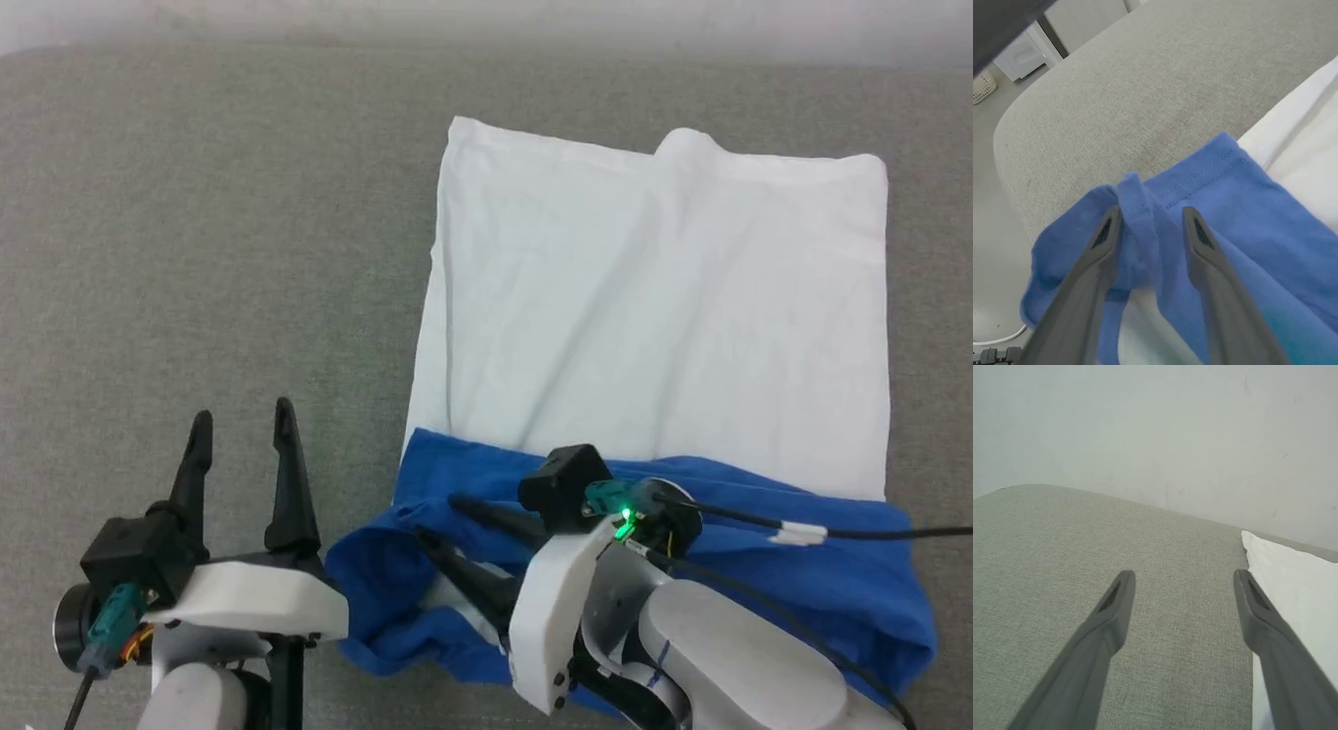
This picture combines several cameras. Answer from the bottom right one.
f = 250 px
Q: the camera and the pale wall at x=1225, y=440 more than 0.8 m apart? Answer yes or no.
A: No.
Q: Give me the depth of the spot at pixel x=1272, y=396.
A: Around 0.446 m.
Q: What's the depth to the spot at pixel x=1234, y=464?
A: The spot at pixel x=1234, y=464 sits about 0.542 m away.
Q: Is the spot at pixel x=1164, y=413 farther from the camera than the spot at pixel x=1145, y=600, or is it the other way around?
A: The more distant is the spot at pixel x=1164, y=413.
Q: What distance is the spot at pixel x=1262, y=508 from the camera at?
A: 0.582 m or so.
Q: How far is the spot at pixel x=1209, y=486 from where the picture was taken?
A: Close to 0.588 m.
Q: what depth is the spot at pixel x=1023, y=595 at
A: 0.265 m, roughly.
